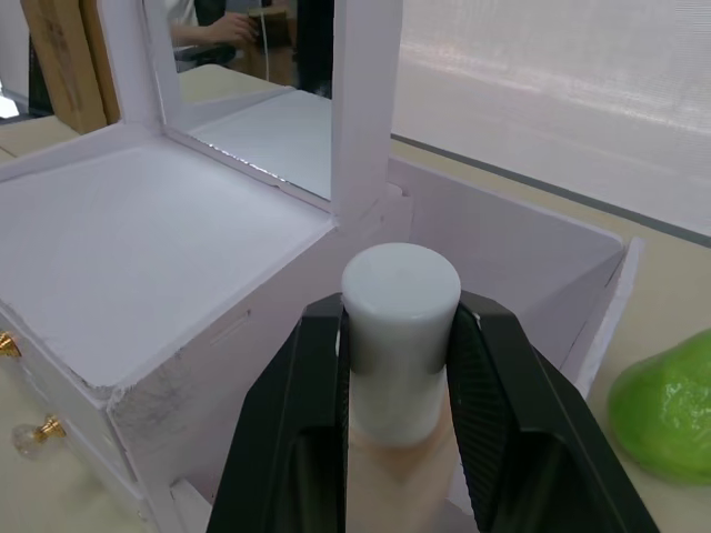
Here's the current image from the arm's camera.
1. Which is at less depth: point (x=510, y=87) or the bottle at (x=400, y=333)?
the bottle at (x=400, y=333)
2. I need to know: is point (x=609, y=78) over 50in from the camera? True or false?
false
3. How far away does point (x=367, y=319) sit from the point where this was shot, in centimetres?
8.2cm
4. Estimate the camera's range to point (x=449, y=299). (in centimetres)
8.3cm
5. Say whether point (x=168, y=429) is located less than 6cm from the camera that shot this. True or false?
false
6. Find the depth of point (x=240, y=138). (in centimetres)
25.2cm
